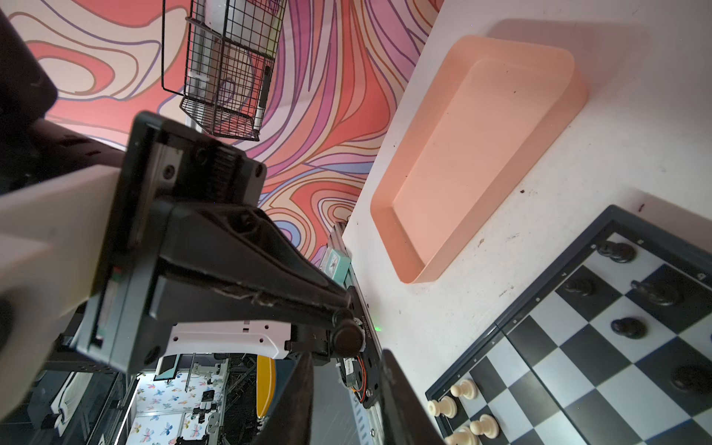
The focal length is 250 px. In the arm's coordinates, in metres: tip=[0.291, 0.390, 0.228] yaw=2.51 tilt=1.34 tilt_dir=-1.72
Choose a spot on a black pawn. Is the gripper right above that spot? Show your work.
Black pawn: pixel (626, 326)
Where the gripper would land: (594, 375)
Error right in the image ~ 0.030 m
Error up in the image ~ 0.023 m
Image right, in the arm's axes = (cos(yaw), sin(yaw)) = (cos(2.51), sin(2.51)) = (-0.807, 0.590)
Image up, in the arm's axes = (-sin(yaw), cos(yaw)) = (-0.590, -0.807)
Move = error right * image right + error up * image up = 0.030 * (-0.807, 0.590) + 0.023 * (-0.590, -0.807) = (-0.038, -0.001) m
Target = tip + move = (0.291, 0.390) + (-0.038, -0.001) = (0.253, 0.389) m
Length of the move = sqrt((-0.038)**2 + (-0.001)**2) = 0.038 m
Lined up (within 0.02 m)? 0.038 >= 0.02, so no
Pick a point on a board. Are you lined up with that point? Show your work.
Board: pixel (577, 383)
Where the gripper would land: (594, 375)
Error right in the image ~ -0.012 m
Error up in the image ~ -0.004 m
Image right, in the arm's axes = (cos(yaw), sin(yaw)) = (cos(2.51), sin(2.51)) = (-0.807, 0.590)
Image up, in the arm's axes = (-sin(yaw), cos(yaw)) = (-0.590, -0.807)
Move = error right * image right + error up * image up = -0.012 * (-0.807, 0.590) + (-0.004) * (-0.590, -0.807) = (0.012, -0.004) m
Target = tip + move = (0.291, 0.390) + (0.012, -0.004) = (0.303, 0.386) m
Length of the move = sqrt(0.012**2 + (-0.004)**2) = 0.013 m
Lined up (within 0.02 m)? 0.013 < 0.02, so yes
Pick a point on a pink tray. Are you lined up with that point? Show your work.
Pink tray: pixel (505, 96)
Where the gripper would land: (594, 375)
Error right in the image ~ 0.032 m, after correcting for the viewing angle (in raw pixels, the point is left of the landing spot)
Error up in the image ~ 0.263 m
Image right, in the arm's axes = (cos(yaw), sin(yaw)) = (cos(2.51), sin(2.51)) = (-0.807, 0.590)
Image up, in the arm's axes = (-sin(yaw), cos(yaw)) = (-0.590, -0.807)
Move = error right * image right + error up * image up = 0.032 * (-0.807, 0.590) + 0.263 * (-0.590, -0.807) = (-0.181, -0.193) m
Target = tip + move = (0.291, 0.390) + (-0.181, -0.193) = (0.110, 0.197) m
Length of the move = sqrt((-0.181)**2 + (-0.193)**2) = 0.265 m
Lined up (within 0.02 m)? 0.265 >= 0.02, so no
